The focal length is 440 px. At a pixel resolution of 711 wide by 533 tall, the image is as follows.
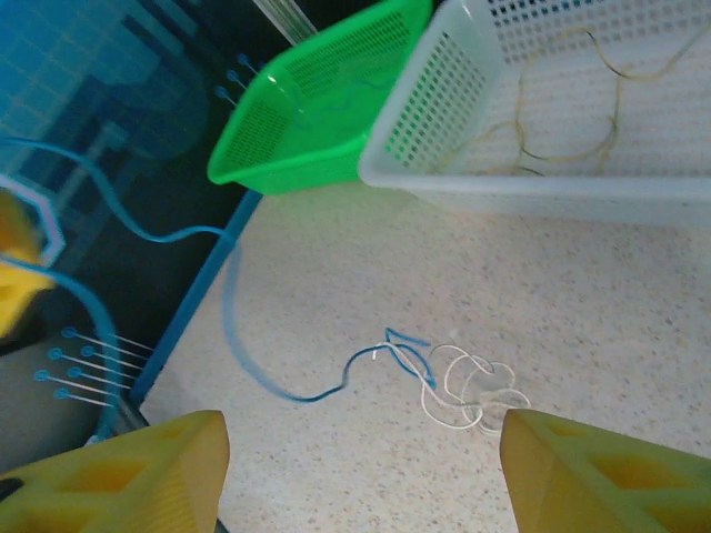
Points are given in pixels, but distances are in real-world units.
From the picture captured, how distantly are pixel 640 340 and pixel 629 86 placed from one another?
0.249 m

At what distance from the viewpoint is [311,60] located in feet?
2.345

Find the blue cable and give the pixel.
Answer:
(306, 399)

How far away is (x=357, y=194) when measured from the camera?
59.1 centimetres

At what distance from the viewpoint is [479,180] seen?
1.080ft

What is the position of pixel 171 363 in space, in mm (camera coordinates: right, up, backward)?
(-292, -146, -681)

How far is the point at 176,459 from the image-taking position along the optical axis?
0.071 metres

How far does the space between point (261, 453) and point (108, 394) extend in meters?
0.394

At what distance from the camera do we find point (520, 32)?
0.470 metres

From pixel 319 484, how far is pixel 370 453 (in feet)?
0.209

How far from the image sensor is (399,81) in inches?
18.13

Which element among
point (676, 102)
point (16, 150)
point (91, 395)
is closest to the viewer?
point (676, 102)

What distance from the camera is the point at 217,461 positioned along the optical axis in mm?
89

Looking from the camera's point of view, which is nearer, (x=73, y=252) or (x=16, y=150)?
(x=16, y=150)

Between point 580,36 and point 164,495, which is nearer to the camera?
point 164,495

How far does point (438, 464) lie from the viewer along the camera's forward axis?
1.165 ft

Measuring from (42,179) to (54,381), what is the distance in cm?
30.6

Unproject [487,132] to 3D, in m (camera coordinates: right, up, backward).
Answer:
(0.146, 0.156, -0.487)
